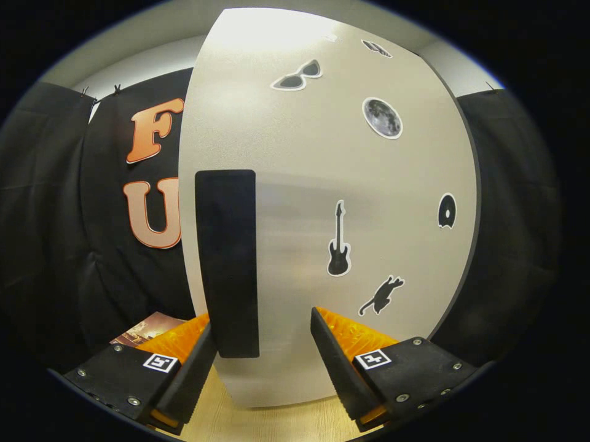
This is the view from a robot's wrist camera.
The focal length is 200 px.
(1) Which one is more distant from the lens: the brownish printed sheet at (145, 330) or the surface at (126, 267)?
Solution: The more distant is the surface at (126, 267).
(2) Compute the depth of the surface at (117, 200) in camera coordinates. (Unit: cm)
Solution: Somewhere near 56.3 centimeters.
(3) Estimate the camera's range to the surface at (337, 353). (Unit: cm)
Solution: The camera is 8.5 centimeters from the surface at (337, 353).
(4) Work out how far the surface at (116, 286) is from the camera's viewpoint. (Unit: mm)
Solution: It's about 557 millimeters away.
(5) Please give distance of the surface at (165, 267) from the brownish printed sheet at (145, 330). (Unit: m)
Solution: My estimate is 0.289 meters.
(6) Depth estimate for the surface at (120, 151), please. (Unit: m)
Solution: Maybe 0.547 meters.
